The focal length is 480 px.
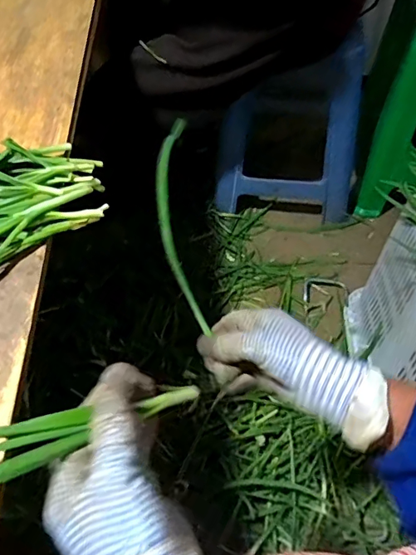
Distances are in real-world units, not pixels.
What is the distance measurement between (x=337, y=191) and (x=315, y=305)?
11.68 inches

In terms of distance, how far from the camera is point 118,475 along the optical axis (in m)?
0.271

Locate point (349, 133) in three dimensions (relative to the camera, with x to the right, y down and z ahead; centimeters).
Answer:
(31.7, -32.8, 107.9)

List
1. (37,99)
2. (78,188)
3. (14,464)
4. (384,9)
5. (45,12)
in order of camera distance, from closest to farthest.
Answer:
(14,464)
(78,188)
(37,99)
(45,12)
(384,9)

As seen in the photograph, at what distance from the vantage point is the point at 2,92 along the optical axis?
566mm

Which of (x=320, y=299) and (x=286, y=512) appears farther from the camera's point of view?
(x=320, y=299)

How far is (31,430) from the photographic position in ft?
0.922

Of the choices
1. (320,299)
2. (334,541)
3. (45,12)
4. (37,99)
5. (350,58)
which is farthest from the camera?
(320,299)

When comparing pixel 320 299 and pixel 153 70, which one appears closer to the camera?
pixel 153 70

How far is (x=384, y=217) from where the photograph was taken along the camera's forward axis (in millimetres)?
1171

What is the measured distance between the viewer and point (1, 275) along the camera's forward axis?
0.397m

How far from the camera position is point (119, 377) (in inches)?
12.29

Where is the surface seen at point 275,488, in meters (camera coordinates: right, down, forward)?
(0.103, 0.328, 0.800)

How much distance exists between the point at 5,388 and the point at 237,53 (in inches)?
27.54

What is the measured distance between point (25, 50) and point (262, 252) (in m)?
0.713

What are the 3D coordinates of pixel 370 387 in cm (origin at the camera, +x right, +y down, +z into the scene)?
(12.6, 8.4, 39.4)

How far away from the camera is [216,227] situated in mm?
1213

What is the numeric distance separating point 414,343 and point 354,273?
0.396m

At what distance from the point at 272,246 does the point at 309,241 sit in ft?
0.296

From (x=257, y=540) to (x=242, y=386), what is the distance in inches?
18.52

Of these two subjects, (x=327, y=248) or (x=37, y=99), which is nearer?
(x=37, y=99)

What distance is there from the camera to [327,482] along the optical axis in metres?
0.841

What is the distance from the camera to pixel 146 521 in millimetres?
260
